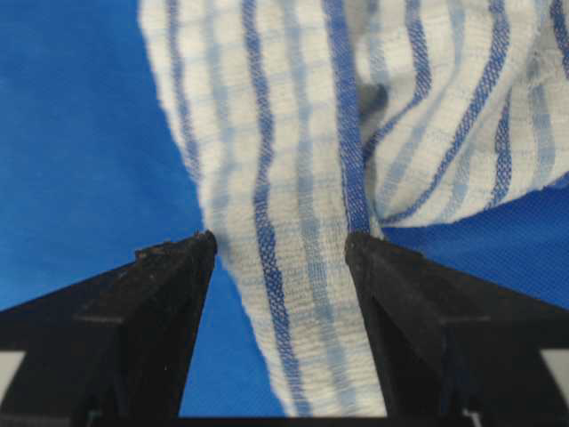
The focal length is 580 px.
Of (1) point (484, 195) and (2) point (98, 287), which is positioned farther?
(1) point (484, 195)

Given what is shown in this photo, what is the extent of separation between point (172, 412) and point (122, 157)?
104mm

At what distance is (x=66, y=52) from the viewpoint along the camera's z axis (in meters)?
0.197

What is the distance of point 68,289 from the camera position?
105 mm

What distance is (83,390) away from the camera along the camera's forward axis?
7.7 centimetres

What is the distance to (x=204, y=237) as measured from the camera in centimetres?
14.8

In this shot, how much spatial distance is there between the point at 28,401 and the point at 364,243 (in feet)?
0.280

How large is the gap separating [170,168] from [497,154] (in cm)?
10.5

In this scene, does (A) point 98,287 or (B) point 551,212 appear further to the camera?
(B) point 551,212

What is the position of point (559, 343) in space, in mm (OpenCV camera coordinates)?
(38, 17, 79)

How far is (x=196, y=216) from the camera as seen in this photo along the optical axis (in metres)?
0.196

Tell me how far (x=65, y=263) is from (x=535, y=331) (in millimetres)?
159

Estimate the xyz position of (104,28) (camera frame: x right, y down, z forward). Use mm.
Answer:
(-60, -66, 197)

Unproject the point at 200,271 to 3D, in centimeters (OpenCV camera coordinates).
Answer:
(-1.9, 1.2, 13.9)

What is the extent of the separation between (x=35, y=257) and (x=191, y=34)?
0.092 meters

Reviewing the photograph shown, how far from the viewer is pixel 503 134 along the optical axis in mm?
173

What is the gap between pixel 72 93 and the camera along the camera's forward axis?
0.198 meters

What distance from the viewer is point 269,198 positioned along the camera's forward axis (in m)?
0.167

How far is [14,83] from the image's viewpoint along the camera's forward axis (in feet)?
0.647

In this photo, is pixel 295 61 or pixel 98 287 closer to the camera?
pixel 98 287

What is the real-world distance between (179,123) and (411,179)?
0.236ft
